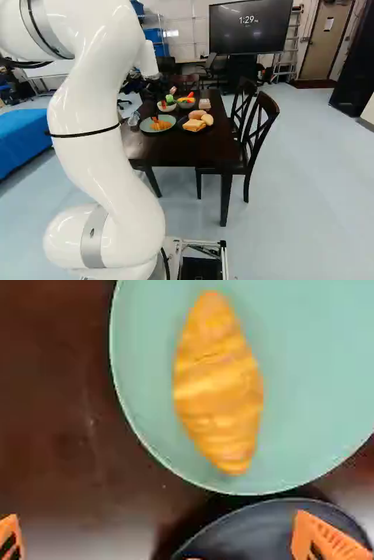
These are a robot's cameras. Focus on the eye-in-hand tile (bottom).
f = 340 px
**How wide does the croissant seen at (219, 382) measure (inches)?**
about 2.6 in

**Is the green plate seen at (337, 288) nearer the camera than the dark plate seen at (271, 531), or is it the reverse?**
the green plate

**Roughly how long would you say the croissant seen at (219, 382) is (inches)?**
about 5.1 in

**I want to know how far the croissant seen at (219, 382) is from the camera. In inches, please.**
about 9.6 in

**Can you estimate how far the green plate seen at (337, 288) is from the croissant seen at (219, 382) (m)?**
about 0.130 m

